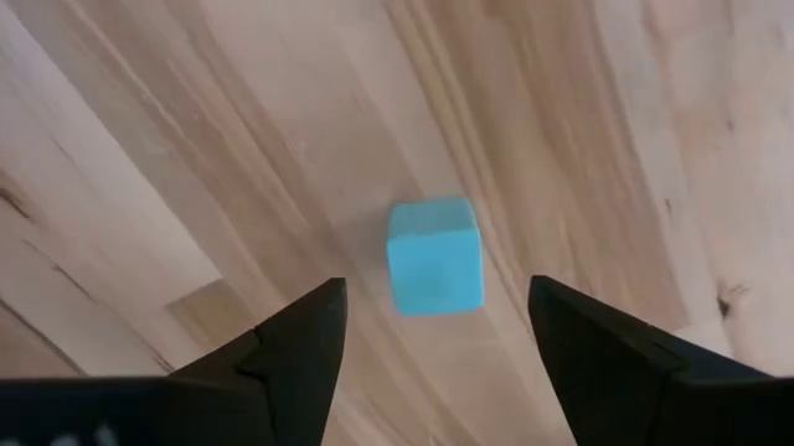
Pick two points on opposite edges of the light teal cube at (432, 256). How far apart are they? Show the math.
Actual size ≈ 2.9 cm
Edge pixels: (389, 262), (481, 251)
Size in pixels = √((481 − 389)² + (262 − 251)²) = 93 px
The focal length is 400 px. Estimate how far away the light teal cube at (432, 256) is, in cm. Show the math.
Depth = focal length × actual size / size in pixels = 400 × 2.9 / 93 = 12.5 cm
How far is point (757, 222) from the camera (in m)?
0.160
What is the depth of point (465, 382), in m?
0.189
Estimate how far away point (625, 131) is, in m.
0.146
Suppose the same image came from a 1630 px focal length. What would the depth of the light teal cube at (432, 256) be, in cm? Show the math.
Depth = focal length × actual size / size in pixels = 1630 × 2.9 / 93 = 50.8 cm
